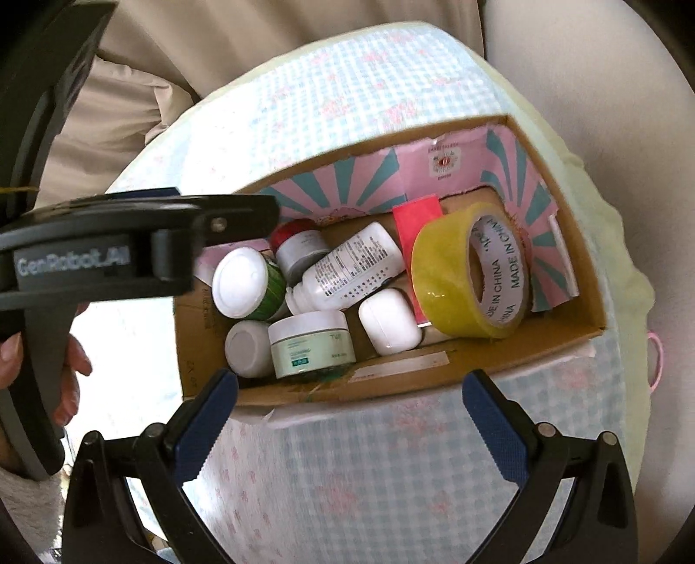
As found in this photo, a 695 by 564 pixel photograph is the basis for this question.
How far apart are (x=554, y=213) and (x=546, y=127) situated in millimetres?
258

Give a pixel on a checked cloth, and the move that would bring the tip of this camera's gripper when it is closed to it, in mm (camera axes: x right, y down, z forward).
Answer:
(391, 469), offset (38, 121, 78)

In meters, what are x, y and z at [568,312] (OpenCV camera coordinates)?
(0.148, 0.010, 0.135)

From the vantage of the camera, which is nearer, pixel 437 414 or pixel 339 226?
pixel 437 414

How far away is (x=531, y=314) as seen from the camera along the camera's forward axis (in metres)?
0.183

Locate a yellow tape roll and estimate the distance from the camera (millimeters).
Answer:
(443,278), 157 millimeters

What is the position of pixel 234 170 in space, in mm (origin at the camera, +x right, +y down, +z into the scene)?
(-177, -197, 353)

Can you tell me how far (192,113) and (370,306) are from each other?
0.693 m

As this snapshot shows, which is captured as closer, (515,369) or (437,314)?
(515,369)

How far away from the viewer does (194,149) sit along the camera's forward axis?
1.356 ft

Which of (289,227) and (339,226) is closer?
(289,227)

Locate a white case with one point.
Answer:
(389, 321)

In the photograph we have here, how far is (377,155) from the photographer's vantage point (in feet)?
0.577

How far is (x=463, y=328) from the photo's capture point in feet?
0.538

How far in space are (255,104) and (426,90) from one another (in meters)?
0.309

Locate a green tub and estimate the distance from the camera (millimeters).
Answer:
(248, 284), 223 millimeters

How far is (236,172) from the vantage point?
35.1cm

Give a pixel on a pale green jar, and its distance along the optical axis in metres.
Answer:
(311, 343), 0.192 metres

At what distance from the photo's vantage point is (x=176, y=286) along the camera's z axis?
0.203ft

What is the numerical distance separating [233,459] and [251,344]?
0.175 metres

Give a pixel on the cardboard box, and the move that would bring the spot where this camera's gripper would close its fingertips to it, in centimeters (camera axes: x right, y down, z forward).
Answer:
(565, 347), offset (11.8, -0.9, -2.0)

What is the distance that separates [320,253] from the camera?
0.757 ft

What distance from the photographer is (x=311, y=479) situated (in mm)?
228
